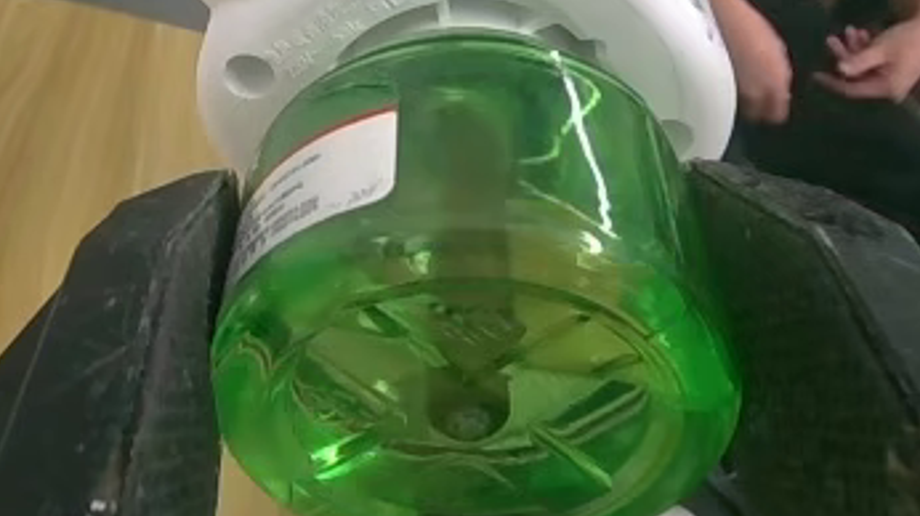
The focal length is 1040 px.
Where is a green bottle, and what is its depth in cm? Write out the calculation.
Location: (469, 344)
Endpoints: (213, 365), (690, 243)
Size in the image = sqrt((690 - 213)^2 + (365 - 243)^2) = 492 px
Real size ≈ 3.9 cm
Depth = focal length * real size / size in the image = 1040 * 3.9 / 492 = 8.2 cm
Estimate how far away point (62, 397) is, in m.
0.064
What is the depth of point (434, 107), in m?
0.087
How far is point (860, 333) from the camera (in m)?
0.066
